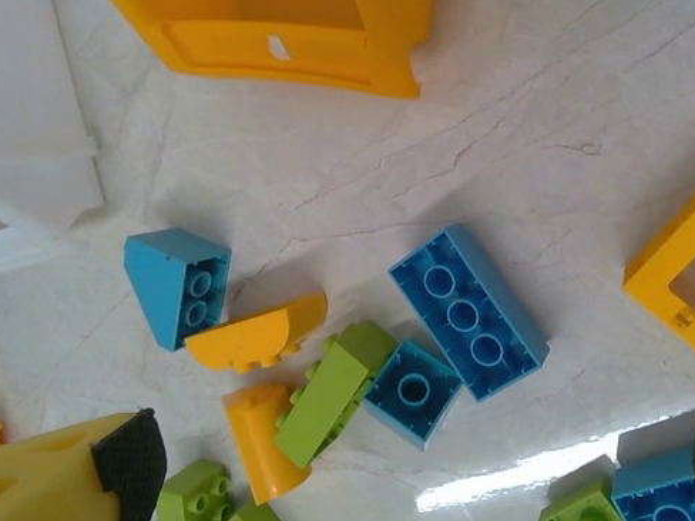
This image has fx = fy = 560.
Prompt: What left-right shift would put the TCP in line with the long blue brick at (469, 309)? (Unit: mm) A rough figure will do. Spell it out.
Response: right by eighteen millimetres

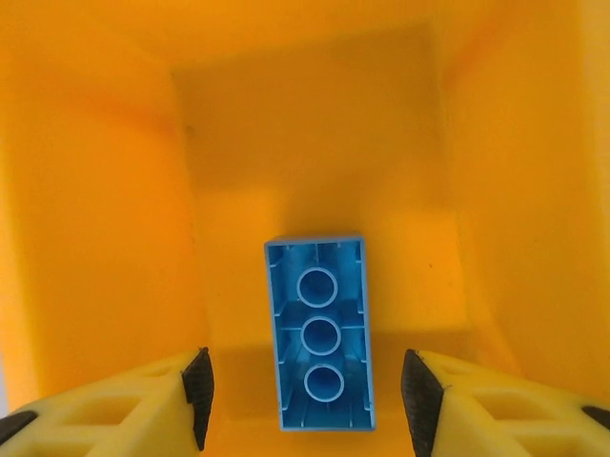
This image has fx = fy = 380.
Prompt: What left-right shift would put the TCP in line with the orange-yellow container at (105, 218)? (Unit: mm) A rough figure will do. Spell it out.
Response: left by sixty millimetres

